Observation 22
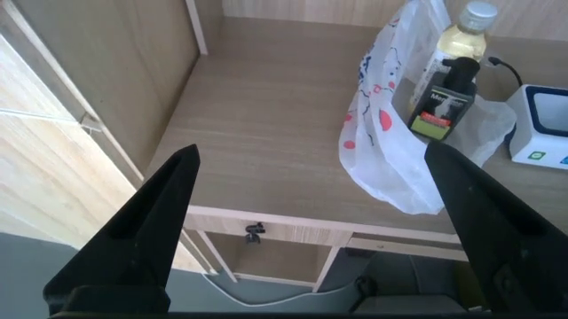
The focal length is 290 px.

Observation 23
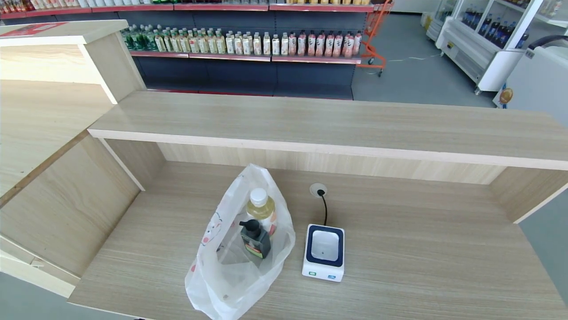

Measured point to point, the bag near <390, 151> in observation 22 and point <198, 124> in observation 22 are 0.295 m apart.
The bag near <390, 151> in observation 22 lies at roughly 0.373 m from the camera.
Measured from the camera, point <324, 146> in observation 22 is 0.455 m away.
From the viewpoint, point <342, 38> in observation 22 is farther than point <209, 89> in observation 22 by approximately 0.090 m.
